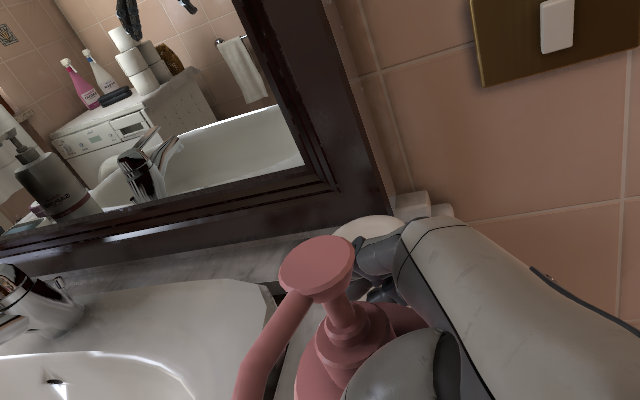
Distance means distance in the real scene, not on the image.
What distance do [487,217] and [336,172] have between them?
18.9cm

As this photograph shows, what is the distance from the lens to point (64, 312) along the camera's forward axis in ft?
1.530

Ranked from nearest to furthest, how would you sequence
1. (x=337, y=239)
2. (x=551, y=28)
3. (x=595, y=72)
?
(x=337, y=239)
(x=551, y=28)
(x=595, y=72)

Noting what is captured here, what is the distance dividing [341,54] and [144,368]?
350 mm

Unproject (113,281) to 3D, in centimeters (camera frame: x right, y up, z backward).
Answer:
(-29.7, -11.7, -56.8)

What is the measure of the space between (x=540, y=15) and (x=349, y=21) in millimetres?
153

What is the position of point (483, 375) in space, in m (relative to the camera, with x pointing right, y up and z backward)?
(0.032, -0.034, -0.077)

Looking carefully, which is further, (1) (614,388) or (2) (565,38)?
(2) (565,38)

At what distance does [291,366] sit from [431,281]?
266mm

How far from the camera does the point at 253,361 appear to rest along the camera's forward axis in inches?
4.01

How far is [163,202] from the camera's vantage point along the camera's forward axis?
482mm

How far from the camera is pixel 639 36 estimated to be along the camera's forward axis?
0.310 metres

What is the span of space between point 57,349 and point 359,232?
0.375 meters

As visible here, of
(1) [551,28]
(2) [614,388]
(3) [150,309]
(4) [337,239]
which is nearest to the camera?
(2) [614,388]

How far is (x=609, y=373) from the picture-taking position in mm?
64

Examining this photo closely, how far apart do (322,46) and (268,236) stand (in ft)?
0.749

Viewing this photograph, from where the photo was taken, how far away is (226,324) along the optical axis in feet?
1.244

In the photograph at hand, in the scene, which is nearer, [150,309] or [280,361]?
[280,361]

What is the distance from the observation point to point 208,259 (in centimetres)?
52.3

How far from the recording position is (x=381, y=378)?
95mm

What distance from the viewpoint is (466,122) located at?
38.7cm

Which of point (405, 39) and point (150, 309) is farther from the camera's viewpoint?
point (150, 309)

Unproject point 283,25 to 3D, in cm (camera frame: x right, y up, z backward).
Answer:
(-2.9, 14.0, -31.6)
